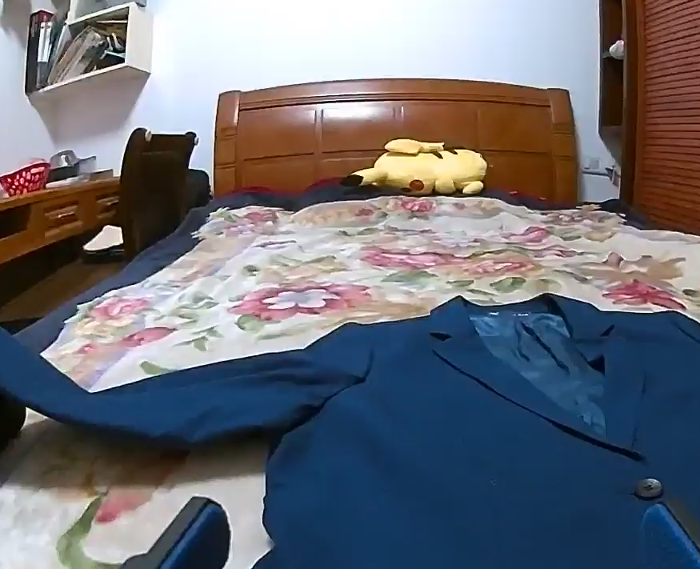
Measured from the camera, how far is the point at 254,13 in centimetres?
185.2

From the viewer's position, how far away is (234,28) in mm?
1869

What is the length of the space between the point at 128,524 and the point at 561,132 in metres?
2.040

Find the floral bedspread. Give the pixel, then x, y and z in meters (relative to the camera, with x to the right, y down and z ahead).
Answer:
[314, 286], at (-0.058, 0.002, 0.806)

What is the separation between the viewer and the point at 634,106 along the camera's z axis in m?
1.473

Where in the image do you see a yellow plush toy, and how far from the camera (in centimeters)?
[426, 170], 166.6 centimeters

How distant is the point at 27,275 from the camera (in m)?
1.347

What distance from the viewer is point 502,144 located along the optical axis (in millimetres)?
1849

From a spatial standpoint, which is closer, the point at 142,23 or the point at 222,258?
the point at 222,258

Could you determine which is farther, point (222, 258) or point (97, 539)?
point (222, 258)

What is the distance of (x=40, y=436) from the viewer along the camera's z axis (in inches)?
14.93

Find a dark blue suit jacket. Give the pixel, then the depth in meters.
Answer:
(482, 510), 0.245 meters

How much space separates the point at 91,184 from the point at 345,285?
1399 mm

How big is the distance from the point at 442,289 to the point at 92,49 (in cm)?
188.2

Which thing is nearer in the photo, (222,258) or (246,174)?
(222,258)

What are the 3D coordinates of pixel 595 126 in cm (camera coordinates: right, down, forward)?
(104.5, -74.0, 191.4)

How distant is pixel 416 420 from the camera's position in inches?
13.75

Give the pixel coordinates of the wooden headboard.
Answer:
(394, 126)

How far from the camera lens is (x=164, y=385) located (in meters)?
0.386

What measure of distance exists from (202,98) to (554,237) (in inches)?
60.90

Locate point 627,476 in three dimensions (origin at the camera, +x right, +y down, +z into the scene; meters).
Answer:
(0.176, 0.120, 0.260)
